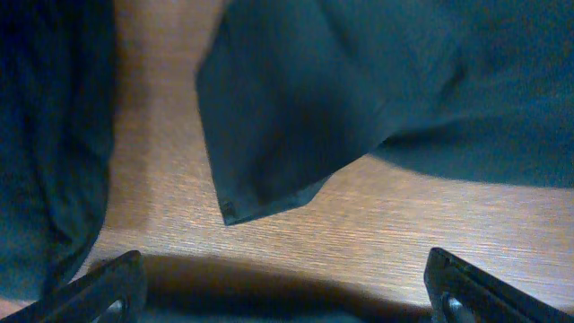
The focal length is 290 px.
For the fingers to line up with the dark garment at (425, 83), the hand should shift 77 millimeters to the right.
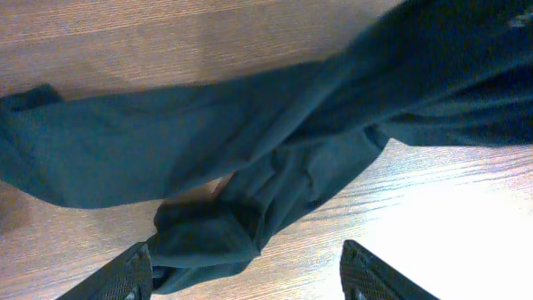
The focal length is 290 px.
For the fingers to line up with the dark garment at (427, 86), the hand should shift 153 millimeters to the right.
